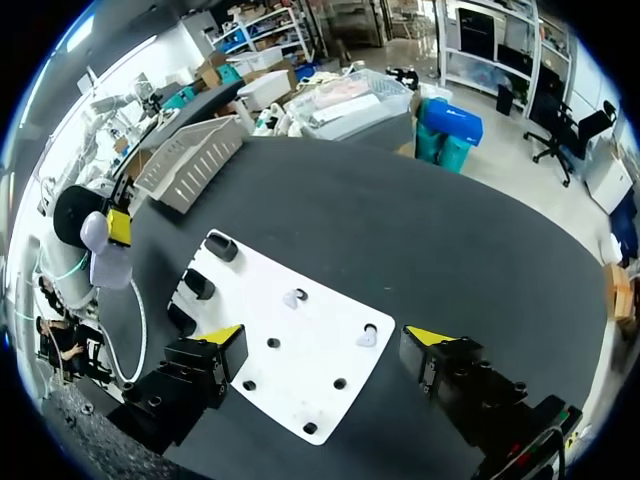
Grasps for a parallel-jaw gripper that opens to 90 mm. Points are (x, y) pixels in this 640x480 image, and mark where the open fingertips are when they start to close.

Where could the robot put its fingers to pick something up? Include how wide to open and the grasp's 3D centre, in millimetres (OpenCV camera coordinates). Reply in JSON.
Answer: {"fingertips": [[217, 266], [235, 235]], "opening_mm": 50, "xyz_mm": [-135, -1, 268]}

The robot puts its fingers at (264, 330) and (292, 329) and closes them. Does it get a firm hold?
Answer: No

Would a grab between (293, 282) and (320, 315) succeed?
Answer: No

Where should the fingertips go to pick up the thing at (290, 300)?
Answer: [[283, 305], [313, 303]]

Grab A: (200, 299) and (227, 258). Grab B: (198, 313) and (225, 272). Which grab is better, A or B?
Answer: B

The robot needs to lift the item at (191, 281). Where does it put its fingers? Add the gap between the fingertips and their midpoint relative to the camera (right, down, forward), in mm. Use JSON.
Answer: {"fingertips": [[196, 301], [212, 271]], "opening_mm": 49, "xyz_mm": [-165, 49, 253]}

